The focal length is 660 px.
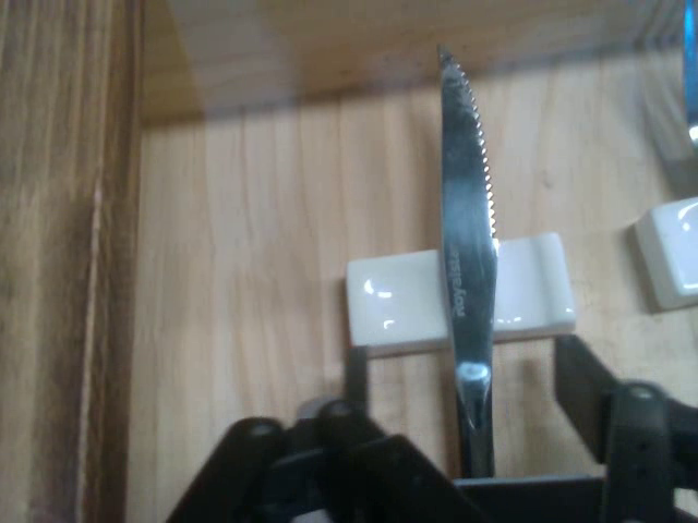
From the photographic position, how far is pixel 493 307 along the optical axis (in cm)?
21.1

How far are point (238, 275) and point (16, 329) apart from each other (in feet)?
0.380

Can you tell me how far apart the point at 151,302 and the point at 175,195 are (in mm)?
44

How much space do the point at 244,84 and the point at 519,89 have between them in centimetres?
10.5

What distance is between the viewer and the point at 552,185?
0.783 feet

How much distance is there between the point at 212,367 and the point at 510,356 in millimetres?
106

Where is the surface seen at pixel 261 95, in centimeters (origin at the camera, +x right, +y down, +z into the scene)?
(-3.5, -6.6, 26.2)

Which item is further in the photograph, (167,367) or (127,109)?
(167,367)

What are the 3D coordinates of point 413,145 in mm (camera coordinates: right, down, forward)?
(25, -44, 253)

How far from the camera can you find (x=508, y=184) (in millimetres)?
242

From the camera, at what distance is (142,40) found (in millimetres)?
172

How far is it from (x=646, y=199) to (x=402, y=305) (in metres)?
0.094

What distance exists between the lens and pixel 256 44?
231 millimetres

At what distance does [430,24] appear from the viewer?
9.02 inches

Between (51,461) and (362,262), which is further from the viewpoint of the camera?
(362,262)

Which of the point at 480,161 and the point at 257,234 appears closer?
the point at 480,161

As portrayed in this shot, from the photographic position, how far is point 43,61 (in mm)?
157

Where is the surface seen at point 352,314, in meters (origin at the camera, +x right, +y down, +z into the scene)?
(0.001, 0.018, 0.219)

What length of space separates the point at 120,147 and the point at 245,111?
121 mm

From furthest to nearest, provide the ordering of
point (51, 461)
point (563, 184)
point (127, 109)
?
1. point (563, 184)
2. point (127, 109)
3. point (51, 461)

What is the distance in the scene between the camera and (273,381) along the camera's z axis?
236 mm

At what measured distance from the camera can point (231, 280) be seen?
0.249m

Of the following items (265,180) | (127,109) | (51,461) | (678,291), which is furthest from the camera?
(265,180)
